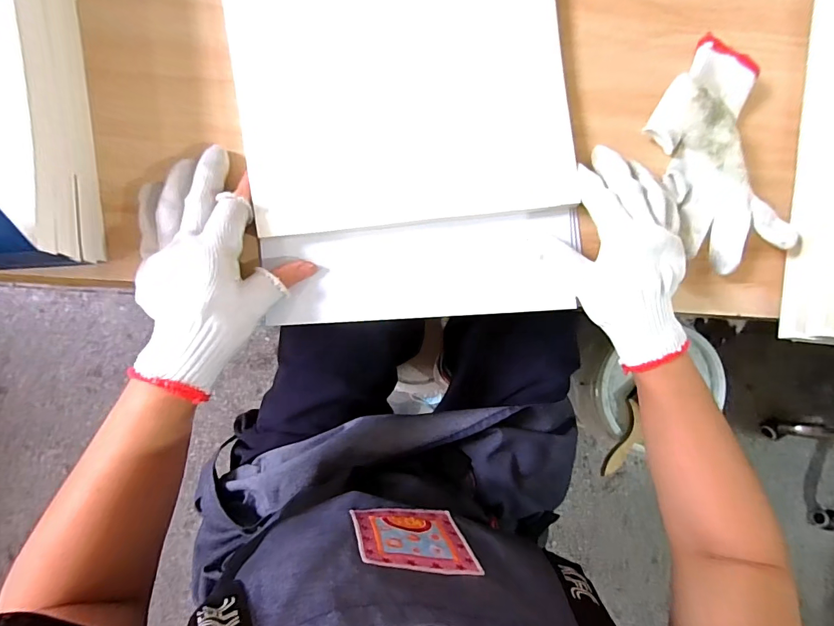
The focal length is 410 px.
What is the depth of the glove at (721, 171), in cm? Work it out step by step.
Edge pixels: (693, 56), (742, 257)
True span ≈ 18.0 cm
Span in the image = √((742 - 693)² + (257 - 56)²) = 207 px
Distance = focal length × true span / span in the image = 410 × 18.0 / 207 = 35.7 cm
